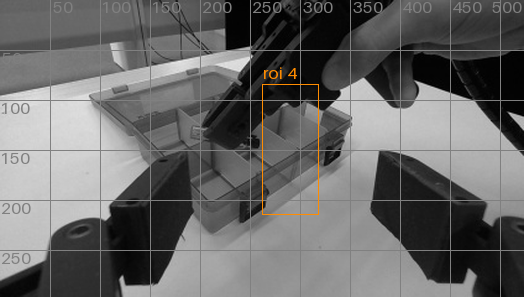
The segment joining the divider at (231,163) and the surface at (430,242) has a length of 7 inches.
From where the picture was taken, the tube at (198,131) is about 7 inches away.
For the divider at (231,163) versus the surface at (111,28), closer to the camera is the divider at (231,163).
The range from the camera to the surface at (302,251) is 8 inches.
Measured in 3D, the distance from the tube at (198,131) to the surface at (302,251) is 5 inches.
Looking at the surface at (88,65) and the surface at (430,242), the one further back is the surface at (88,65).
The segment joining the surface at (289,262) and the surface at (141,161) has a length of 7 inches.
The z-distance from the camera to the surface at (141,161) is 11 inches.
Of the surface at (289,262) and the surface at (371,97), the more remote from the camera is the surface at (371,97).
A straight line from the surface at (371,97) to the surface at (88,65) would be 90 inches long.
